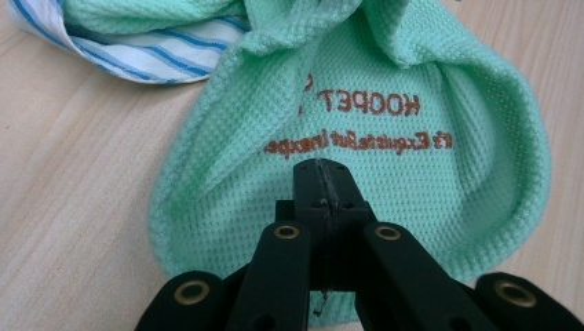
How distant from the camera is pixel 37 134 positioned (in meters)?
0.10

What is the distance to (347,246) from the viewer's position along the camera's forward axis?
76mm

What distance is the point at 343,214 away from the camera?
2.95 inches

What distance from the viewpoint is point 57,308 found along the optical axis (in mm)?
92

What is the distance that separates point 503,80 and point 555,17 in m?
0.10

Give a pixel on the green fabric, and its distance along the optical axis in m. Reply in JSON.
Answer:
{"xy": [427, 200], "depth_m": 0.102}

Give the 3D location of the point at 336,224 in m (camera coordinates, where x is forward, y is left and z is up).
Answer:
(0.075, -0.011, -0.015)

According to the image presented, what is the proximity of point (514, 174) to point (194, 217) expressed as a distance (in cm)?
11.5

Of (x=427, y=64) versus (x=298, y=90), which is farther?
(x=427, y=64)

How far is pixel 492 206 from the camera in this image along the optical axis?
4.20 inches

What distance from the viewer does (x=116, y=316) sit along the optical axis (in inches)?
3.69

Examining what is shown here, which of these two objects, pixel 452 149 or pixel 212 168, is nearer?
pixel 212 168

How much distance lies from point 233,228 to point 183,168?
2.3 cm

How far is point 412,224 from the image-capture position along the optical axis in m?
0.10

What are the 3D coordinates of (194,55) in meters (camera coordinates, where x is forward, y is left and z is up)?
(0.120, 0.039, 0.044)

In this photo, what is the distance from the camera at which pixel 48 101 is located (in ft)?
0.35
